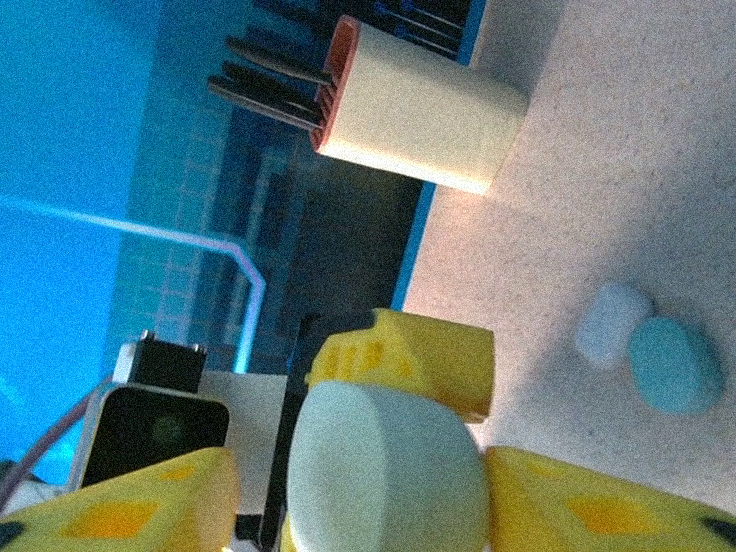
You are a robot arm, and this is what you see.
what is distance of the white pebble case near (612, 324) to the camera 12.9 in.
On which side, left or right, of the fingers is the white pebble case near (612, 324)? Right.
